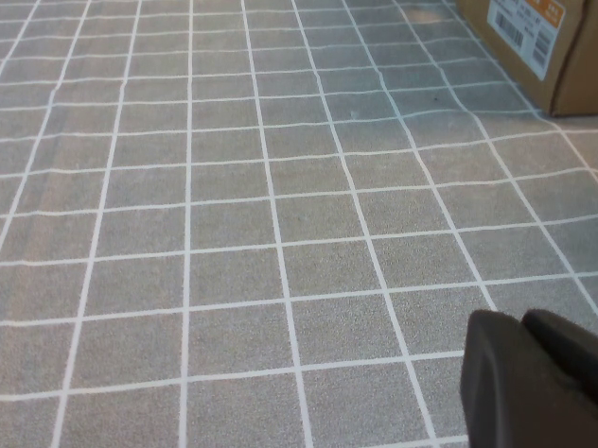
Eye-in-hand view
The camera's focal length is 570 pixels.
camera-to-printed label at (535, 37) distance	40.7 centimetres
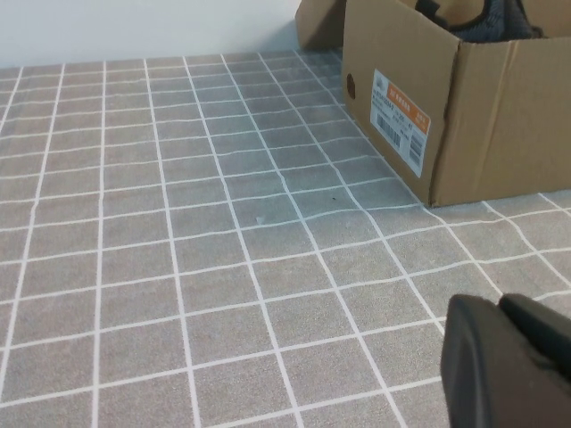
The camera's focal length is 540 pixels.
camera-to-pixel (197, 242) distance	38.4 centimetres
